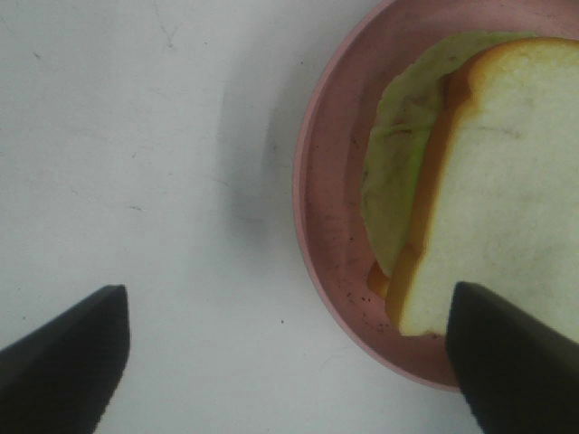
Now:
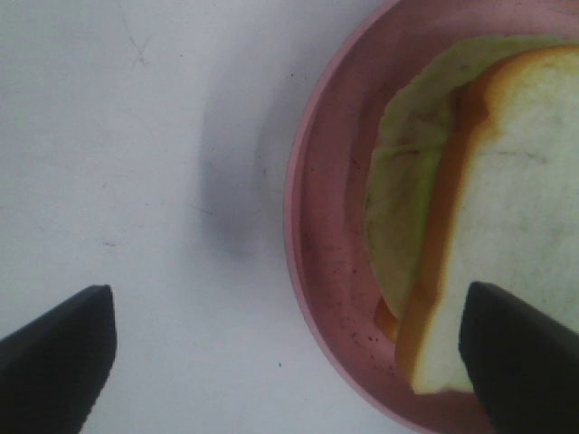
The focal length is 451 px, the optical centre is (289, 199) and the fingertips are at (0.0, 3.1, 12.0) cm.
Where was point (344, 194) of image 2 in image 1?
[344, 169]
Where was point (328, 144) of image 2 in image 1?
[333, 123]
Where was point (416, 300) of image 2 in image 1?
[404, 254]
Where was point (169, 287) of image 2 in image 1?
[187, 249]
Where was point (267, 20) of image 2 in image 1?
[281, 14]
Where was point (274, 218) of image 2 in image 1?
[282, 189]
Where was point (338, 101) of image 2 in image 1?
[342, 85]
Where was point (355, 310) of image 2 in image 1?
[351, 273]
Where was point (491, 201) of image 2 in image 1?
[471, 169]
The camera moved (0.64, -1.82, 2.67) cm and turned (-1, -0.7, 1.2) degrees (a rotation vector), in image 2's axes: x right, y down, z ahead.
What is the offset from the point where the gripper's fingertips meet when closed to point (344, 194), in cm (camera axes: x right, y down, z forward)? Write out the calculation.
In image 1: (344, 169)
Lens distortion: small
Corrected for the turn = (344, 169) rotated by (1, 0.7, -1.2) degrees = (349, 160)
Shift in y = 160 − 194 = -34 px
Pixels from centre = 160 − 199 = -39 px
Depth = (focal length × move down − pixels from centre × move ahead) / shift = (451 × (-1.82) − (-39) × 2.67) / (-34) = (-820.82 − (-104.13)) / (-34) = -716.69 / (-34) = 21.1 cm
Right of the camera = (x − centre x) × depth / focal length = (344 − 289) × 21.1 / 451 = 2.6 cm
Down from the camera = (y − centre y) × depth / focal length = (194 − 199) × 21.1 / 451 = -0.2 cm
From the fingertips = (right, down, depth) − fingertips = (2.6, -0.2, 21.1) − (0.0, 3.1, 12.0) = (2.6, -3.3, 9.1) cm
Is that point where the fingertips would close? no
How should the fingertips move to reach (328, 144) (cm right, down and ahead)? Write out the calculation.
In image 1: (333, 123)
Lens distortion: small
Corrected for the turn = (333, 123) rotated by (1, 0.7, -1.2) degrees = (337, 114)
Shift in y = 114 − 144 = -30 px
Pixels from centre = 114 − 199 = -85 px
Depth = (focal length × move down − pixels from centre × move ahead) / shift = (451 × (-1.82) − (-85) × 2.67) / (-30) = (-820.82 − (-226.95)) / (-30) = -593.87 / (-30) = 19.8 cm
Right of the camera = (x − centre x) × depth / focal length = (328 − 289) × 19.8 / 451 = 1.7 cm
Down from the camera = (y − centre y) × depth / focal length = (144 − 199) × 19.8 / 451 = -2.4 cm
From the fingertips = (right, down, depth) − fingertips = (1.7, -2.4, 19.8) − (0.0, 3.1, 12.0) = (1.7, -5.5, 7.8) cm
Is that point where the fingertips would close? no
